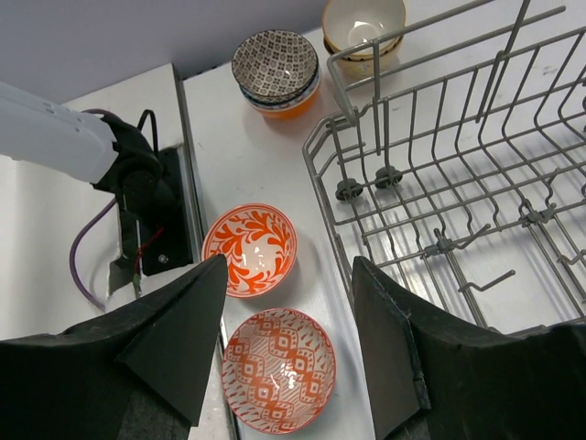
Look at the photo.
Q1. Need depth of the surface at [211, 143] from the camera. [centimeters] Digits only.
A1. 57.0

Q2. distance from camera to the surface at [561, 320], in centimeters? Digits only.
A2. 36.8

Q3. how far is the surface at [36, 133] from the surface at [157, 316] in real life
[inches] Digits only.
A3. 13.3

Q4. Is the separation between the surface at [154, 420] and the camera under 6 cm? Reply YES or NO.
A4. NO

